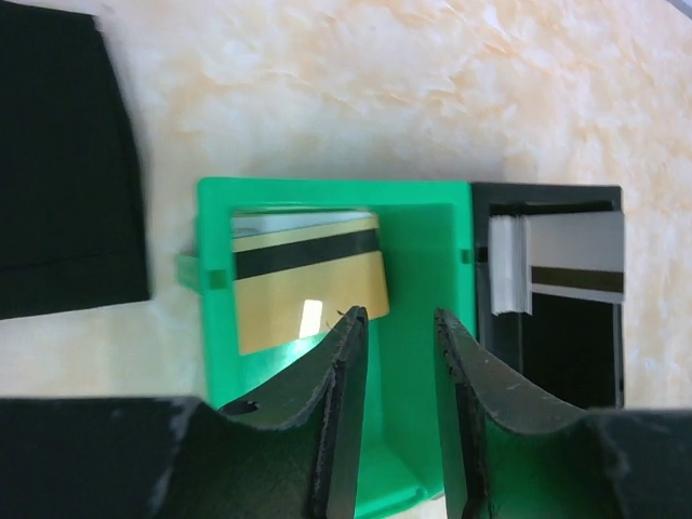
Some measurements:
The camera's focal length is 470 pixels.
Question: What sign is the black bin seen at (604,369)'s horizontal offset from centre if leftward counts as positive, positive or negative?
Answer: negative

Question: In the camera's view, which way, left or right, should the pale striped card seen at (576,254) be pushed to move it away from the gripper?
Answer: right

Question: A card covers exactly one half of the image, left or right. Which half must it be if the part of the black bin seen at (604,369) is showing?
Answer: left

